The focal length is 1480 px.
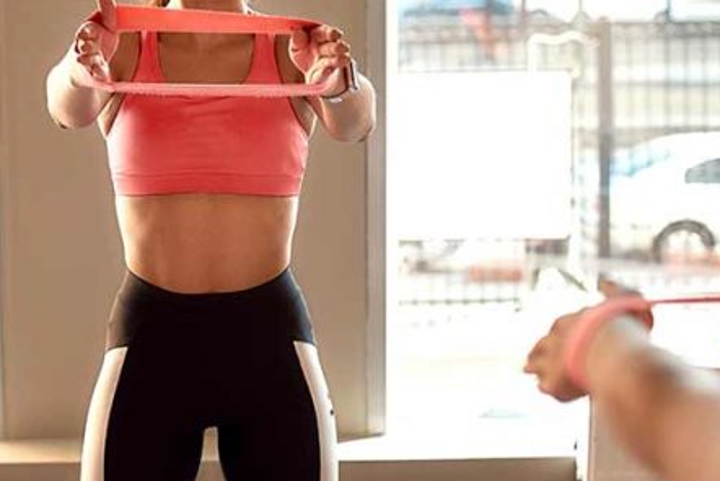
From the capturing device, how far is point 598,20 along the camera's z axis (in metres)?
4.50

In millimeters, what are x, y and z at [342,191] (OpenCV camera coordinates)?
(-51, -142, 4288)

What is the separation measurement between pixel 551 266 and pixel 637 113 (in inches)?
20.9

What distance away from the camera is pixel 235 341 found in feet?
8.75

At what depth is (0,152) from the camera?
4.18m

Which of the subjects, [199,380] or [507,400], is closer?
[199,380]

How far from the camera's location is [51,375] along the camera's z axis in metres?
4.30

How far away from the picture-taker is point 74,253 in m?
4.23

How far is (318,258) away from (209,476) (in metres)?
0.71

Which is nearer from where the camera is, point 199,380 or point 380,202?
point 199,380

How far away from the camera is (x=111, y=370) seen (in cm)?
267

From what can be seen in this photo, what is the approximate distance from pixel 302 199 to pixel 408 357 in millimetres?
684

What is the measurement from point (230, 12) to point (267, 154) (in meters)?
0.29

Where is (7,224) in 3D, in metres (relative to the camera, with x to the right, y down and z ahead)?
(-1.02, -0.05, 4.21)

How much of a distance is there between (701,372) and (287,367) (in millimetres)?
1732

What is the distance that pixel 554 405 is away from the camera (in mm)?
4664

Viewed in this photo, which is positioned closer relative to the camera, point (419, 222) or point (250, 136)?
point (250, 136)

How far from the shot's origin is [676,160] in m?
4.58

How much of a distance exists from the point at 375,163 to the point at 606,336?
3233 mm

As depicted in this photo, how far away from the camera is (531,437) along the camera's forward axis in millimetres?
4508

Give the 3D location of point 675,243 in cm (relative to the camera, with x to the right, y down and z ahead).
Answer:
(96, 1, 464)
